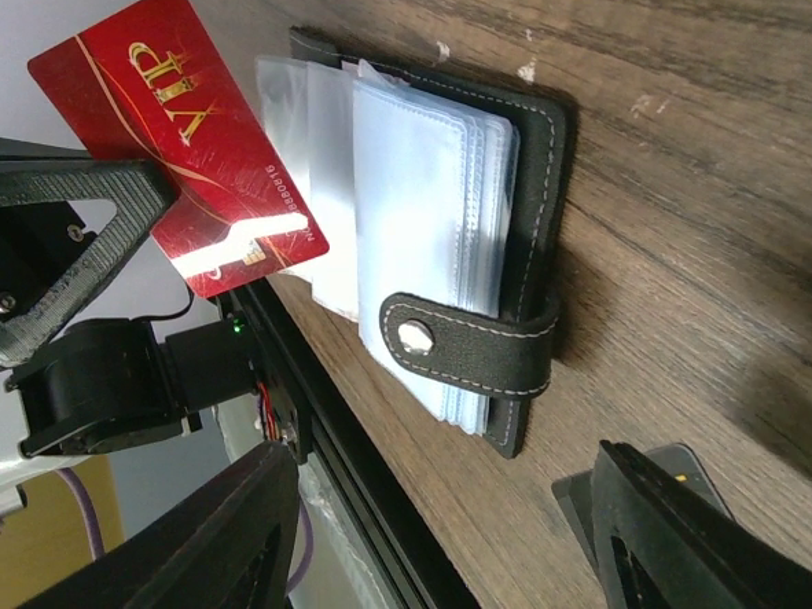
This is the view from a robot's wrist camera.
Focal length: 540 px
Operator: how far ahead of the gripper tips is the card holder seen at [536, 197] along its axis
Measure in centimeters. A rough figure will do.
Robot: 5 centimeters
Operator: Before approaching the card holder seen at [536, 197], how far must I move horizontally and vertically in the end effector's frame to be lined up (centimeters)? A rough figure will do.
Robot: Right: 2 centimeters and up: 4 centimeters
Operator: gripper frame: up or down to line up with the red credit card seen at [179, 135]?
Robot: Up
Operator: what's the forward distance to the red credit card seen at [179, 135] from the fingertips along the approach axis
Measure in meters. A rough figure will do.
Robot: 0.09 meters
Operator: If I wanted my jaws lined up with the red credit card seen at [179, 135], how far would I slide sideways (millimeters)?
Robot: Left: 79 millimeters
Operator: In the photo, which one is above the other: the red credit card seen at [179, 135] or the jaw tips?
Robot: The red credit card seen at [179, 135]
